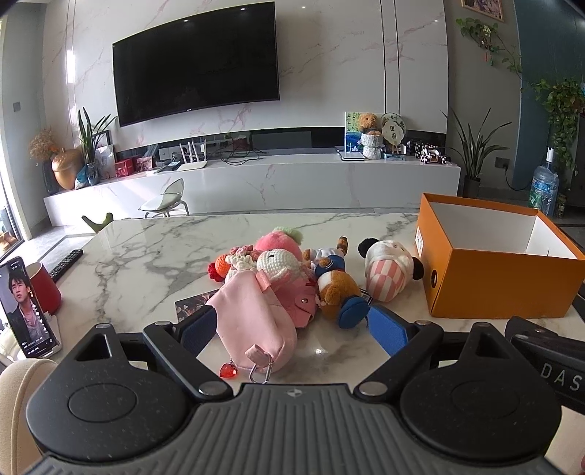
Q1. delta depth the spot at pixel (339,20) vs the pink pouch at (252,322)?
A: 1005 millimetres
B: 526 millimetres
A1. A

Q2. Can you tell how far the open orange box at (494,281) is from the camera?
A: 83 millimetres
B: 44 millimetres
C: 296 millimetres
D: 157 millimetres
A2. C

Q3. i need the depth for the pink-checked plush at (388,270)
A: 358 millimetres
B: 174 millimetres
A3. A

